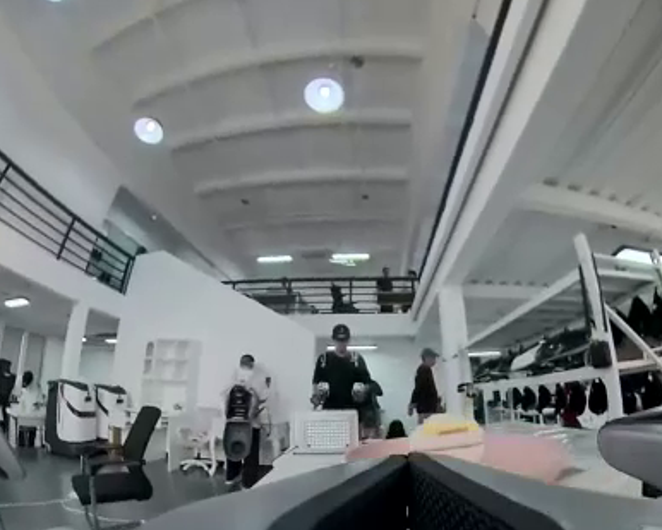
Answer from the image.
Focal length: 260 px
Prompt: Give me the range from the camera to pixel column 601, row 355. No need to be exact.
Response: Roughly 0.6 m.

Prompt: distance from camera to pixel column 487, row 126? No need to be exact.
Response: Roughly 1.4 m.

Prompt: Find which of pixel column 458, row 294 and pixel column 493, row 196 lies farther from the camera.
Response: Pixel column 458, row 294.

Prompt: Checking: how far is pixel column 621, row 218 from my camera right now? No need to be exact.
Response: Roughly 1.4 m.

